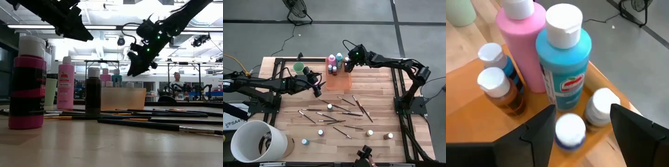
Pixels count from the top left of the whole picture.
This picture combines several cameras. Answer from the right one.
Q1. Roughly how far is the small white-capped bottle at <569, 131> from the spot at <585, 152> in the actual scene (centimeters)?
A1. Straight line: 4.6 cm.

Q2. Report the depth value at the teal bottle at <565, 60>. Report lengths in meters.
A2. I'd estimate 0.122 m.

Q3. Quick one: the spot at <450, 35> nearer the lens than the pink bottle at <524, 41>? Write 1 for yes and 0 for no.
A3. 0

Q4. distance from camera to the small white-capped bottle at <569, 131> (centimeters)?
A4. The camera is 13.0 cm from the small white-capped bottle at <569, 131>.

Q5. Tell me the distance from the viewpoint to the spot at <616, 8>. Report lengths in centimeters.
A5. The spot at <616, 8> sits about 165.6 cm away.

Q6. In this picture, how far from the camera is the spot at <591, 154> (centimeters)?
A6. It's roughly 21.2 cm from the lens.

